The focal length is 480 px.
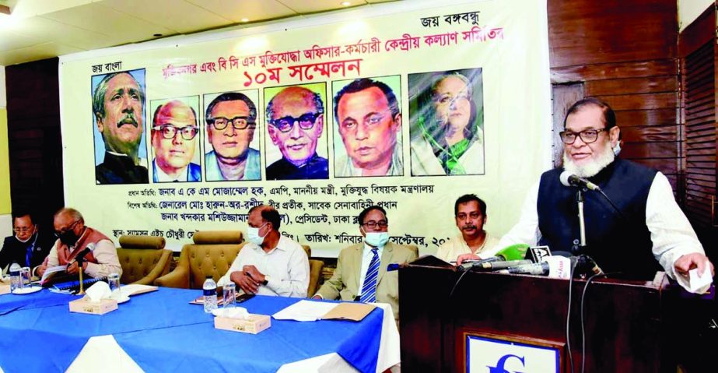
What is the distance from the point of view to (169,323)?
227 centimetres

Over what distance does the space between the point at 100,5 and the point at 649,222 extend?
3804mm

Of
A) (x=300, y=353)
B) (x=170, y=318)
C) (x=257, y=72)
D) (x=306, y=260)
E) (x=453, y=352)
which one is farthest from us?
(x=257, y=72)

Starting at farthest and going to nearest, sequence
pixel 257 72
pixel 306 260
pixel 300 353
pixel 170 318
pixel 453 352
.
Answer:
1. pixel 257 72
2. pixel 306 260
3. pixel 170 318
4. pixel 300 353
5. pixel 453 352

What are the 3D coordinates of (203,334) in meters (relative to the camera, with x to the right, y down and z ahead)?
(-0.67, 0.64, 2.09)

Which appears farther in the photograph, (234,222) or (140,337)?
(234,222)

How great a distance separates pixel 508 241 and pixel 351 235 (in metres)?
2.07

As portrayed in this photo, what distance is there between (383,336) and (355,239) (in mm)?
1646

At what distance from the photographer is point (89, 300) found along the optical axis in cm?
252

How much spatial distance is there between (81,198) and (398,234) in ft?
11.0

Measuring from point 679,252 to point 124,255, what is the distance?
410cm

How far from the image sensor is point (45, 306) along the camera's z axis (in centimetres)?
265

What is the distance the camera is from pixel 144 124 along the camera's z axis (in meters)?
4.57

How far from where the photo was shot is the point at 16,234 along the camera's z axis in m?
4.19

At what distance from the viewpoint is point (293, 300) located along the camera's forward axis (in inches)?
102

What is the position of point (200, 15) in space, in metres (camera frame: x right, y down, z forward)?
(-1.30, -1.39, 3.94)

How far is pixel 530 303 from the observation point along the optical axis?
1.35m

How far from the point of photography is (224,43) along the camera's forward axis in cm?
425

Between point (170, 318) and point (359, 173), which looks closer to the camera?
point (170, 318)

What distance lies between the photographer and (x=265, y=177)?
4.16 m

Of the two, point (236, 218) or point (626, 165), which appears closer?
point (626, 165)

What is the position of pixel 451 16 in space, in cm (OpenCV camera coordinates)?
(68, -124, 353)

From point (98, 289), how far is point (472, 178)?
2.50 metres
